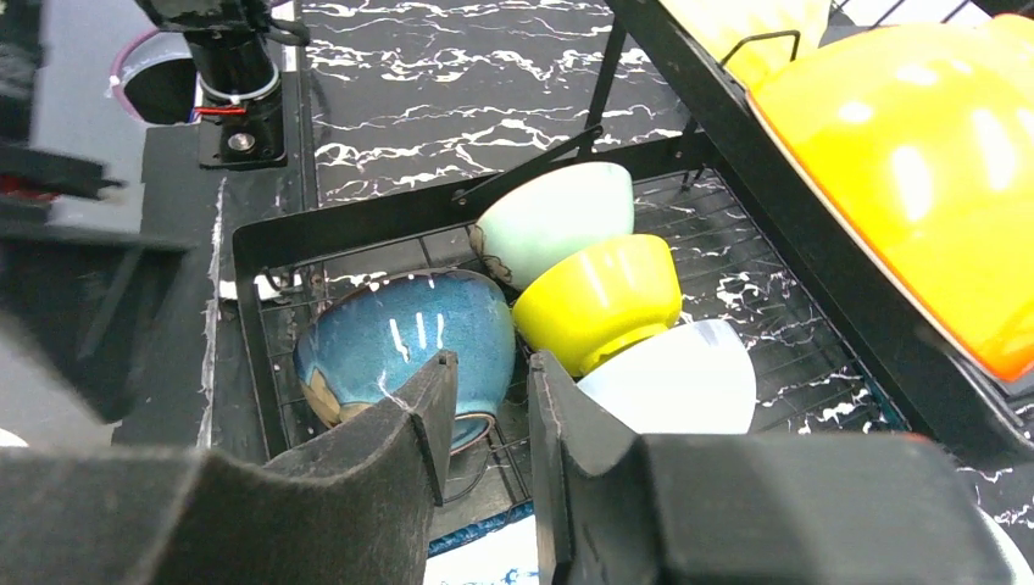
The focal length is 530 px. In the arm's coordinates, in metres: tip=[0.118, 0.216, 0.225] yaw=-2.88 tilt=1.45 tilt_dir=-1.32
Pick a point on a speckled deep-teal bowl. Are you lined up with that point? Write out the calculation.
Speckled deep-teal bowl: at (424, 311)
Where the gripper would land if lowered straight down: (464, 511)
Error right in the image ≈ -0.026 m
Error up in the image ≈ 0.066 m
Image right, in the arm's axes = (cos(yaw), sin(yaw)) = (cos(-2.88), sin(-2.88)) = (-0.966, -0.259)
Image up, in the arm's axes = (-sin(yaw), cos(yaw)) = (0.259, -0.966)
Move = error right × image right + error up × image up = -0.026 × (-0.966, -0.259) + 0.066 × (0.259, -0.966) = (0.042, -0.057) m
Target = tip + move = (0.118, 0.216) + (0.042, -0.057) = (0.160, 0.159) m
Distance to move = √(0.042² + (-0.057)²) = 0.071 m
Lined up (within 0.02 m)? 0.071 ≥ 0.02, so no
